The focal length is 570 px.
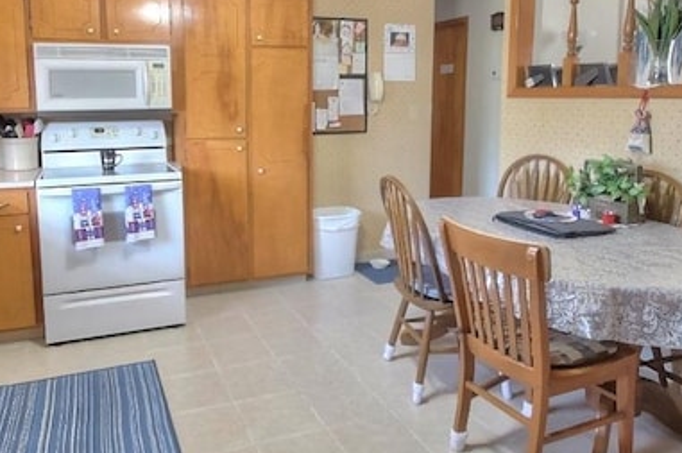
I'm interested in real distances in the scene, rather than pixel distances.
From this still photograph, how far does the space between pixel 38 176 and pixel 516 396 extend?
8.45 feet

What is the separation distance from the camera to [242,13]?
3.41m

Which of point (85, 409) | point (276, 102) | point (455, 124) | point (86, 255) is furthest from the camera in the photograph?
point (455, 124)

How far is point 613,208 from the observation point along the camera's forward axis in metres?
2.54

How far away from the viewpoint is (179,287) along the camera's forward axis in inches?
126

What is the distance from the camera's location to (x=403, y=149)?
4.43m

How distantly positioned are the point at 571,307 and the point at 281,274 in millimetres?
2354

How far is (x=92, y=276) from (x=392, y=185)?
5.48 feet

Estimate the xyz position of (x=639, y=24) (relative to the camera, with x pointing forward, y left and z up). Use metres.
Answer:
(2.72, -1.37, 0.94)

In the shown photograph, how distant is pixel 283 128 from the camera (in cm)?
367

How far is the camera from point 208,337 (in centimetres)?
312

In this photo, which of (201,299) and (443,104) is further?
(443,104)

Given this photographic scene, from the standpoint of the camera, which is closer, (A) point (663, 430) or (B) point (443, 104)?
(A) point (663, 430)

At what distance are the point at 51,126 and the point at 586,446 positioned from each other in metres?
3.07

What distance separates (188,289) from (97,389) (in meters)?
1.14

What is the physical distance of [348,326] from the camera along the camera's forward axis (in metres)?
3.32

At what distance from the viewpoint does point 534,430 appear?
75.5 inches

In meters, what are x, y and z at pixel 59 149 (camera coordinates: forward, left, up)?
(3.17, 1.64, 0.45)

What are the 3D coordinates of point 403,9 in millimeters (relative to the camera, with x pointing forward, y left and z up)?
(4173, -453, 1604)

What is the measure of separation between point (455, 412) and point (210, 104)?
220 cm

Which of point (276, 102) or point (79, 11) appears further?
point (276, 102)

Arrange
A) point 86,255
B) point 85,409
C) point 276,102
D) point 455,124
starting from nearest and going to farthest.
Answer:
point 85,409 → point 86,255 → point 276,102 → point 455,124

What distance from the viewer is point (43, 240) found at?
111 inches
